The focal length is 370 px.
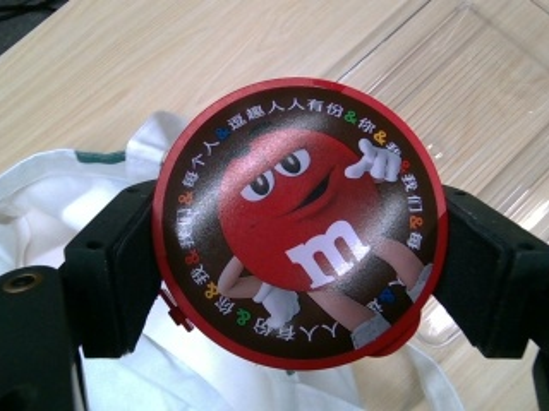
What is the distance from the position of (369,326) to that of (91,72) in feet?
1.14

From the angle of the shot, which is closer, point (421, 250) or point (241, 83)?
point (421, 250)

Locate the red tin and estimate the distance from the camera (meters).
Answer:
(299, 223), 0.084 meters

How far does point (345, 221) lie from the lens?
0.279 feet

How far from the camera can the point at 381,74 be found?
1.061 feet

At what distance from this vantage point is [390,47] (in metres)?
0.33

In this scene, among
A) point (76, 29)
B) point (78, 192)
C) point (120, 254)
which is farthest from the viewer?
point (76, 29)

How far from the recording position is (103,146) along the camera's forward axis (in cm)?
32.1

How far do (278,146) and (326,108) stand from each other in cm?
1.4

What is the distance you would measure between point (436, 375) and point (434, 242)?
21.4cm

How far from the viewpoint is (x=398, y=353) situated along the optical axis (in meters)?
0.28

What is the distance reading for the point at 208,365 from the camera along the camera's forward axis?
268 mm

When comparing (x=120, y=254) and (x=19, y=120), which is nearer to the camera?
(x=120, y=254)

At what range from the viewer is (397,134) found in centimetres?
8.7

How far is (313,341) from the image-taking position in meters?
0.08

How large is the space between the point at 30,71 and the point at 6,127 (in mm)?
57

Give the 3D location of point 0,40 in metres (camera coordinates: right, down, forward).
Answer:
(-0.825, -0.500, 1.099)

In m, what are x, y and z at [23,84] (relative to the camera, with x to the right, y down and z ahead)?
(-0.231, -0.111, 0.335)
